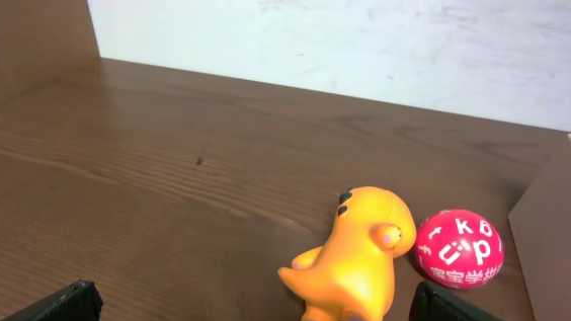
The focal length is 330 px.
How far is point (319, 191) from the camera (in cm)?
37.3
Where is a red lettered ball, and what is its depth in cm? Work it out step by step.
Pixel: (460, 248)
Edge pixels: (459, 210), (459, 288)
Apparent span = 288 − 210 = 78 px
Real span ≈ 6.1 cm
Distance from the camera = focal length × real span ÷ apparent span = 330 × 6.1 ÷ 78 = 25.8 cm
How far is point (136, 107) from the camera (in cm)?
52.1
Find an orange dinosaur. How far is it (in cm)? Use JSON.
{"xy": [359, 267], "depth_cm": 21.4}
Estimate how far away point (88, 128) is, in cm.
46.7
